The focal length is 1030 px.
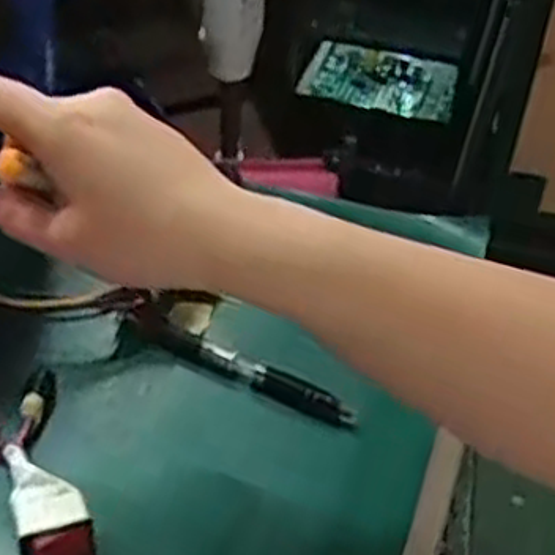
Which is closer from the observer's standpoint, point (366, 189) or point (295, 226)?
point (295, 226)

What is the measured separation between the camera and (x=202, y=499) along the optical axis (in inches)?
20.36

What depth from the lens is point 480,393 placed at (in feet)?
1.49

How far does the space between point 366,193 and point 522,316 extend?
92.8 centimetres

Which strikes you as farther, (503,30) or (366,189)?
(366,189)

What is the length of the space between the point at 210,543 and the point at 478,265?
0.19m

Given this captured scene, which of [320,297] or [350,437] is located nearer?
[320,297]

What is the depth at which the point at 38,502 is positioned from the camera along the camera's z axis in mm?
474

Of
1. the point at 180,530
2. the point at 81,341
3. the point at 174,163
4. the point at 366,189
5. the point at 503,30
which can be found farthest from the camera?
the point at 366,189

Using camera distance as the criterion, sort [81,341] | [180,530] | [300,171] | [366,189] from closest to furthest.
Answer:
[180,530], [81,341], [300,171], [366,189]

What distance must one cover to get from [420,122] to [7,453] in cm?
101.7

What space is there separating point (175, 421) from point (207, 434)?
0.058ft

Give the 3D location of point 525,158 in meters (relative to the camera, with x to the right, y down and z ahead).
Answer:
(0.231, -0.111, 0.944)

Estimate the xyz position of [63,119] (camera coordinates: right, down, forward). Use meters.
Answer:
(-0.086, -0.064, 0.427)

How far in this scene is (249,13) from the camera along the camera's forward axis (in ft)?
3.54

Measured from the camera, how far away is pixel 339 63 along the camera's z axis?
1.45m

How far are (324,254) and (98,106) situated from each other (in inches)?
4.37

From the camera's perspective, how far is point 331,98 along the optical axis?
1438 mm

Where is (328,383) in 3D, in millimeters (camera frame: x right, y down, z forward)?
(28, 57, 555)

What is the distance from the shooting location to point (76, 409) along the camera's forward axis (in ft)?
1.78

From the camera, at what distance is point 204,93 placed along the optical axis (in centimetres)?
134.7

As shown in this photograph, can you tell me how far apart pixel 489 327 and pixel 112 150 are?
17.7cm

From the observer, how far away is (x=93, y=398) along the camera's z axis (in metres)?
0.55
